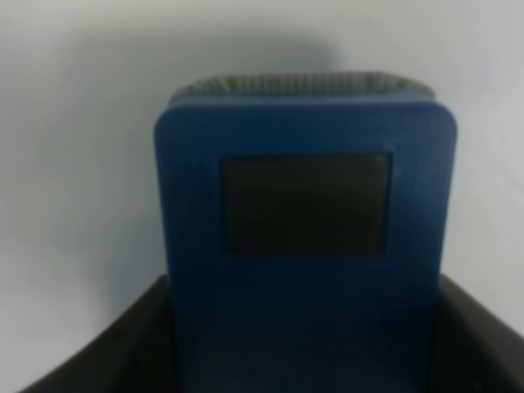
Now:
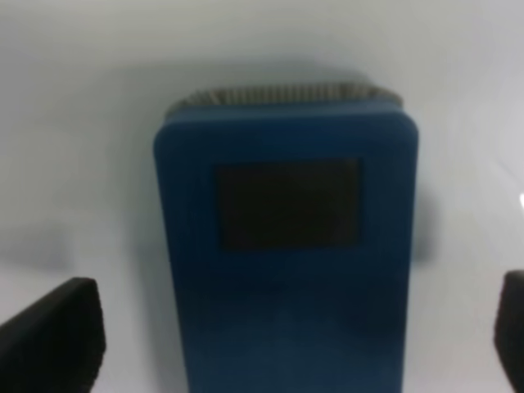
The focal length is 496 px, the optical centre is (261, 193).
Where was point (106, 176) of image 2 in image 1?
[62, 184]
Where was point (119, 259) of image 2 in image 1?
[88, 262]
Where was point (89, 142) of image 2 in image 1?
[41, 155]
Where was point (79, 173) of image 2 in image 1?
[37, 185]
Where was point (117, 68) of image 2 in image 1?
[55, 82]
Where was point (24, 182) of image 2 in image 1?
out of view
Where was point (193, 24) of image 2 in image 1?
[118, 30]
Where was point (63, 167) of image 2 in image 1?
[22, 181]
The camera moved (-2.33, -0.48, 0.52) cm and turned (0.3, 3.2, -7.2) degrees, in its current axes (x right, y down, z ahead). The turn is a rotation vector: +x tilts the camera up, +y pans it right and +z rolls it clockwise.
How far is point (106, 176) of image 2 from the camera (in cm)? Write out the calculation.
In image 1: (62, 184)
Lens distortion: small
Corrected for the turn = (62, 184) rotated by (-0.3, -3.2, 7.2) degrees = (32, 159)
Shift in x = 32 - 106 = -74 px
Pixels from centre = 32 - 261 = -229 px
Depth = (focal length * move right - pixels from centre * move ahead) / shift = (496 * (-2.33) - (-229) * 0.52) / (-74) = (-1155.68 - (-119.08)) / (-74) = -1036.6 / (-74) = 14.0 cm
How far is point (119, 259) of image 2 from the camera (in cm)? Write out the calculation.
In image 1: (88, 262)
Lens distortion: small
Corrected for the turn = (88, 262) rotated by (-0.3, -3.2, 7.2) degrees = (49, 242)
Shift in x = 49 - 119 = -70 px
Pixels from centre = 49 - 261 = -212 px
Depth = (focal length * move right - pixels from centre * move ahead) / shift = (496 * (-2.33) - (-212) * 0.52) / (-70) = (-1155.68 - (-110.24)) / (-70) = -1045.44 / (-70) = 14.9 cm
